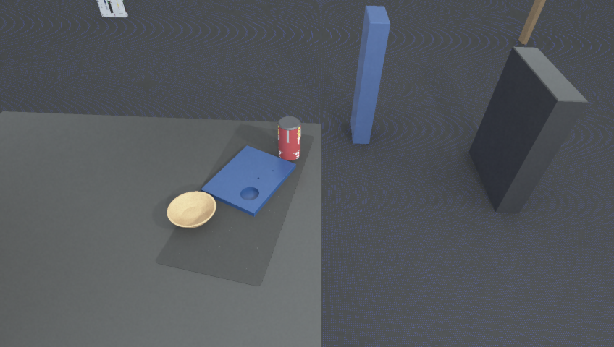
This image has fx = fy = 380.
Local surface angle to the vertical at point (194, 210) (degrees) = 89
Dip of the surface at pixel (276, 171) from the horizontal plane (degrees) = 0
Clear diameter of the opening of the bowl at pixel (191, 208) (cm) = 11.1
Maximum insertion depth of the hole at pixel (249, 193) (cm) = 1.3
